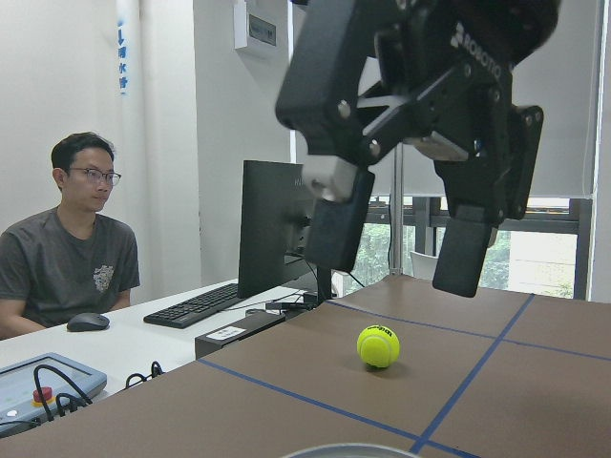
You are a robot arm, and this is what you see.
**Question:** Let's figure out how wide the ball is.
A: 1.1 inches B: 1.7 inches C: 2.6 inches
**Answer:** C

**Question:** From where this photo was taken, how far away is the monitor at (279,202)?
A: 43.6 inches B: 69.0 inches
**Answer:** A

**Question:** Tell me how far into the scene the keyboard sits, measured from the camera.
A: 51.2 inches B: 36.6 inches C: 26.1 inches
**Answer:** A

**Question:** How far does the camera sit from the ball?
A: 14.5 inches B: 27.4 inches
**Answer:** B

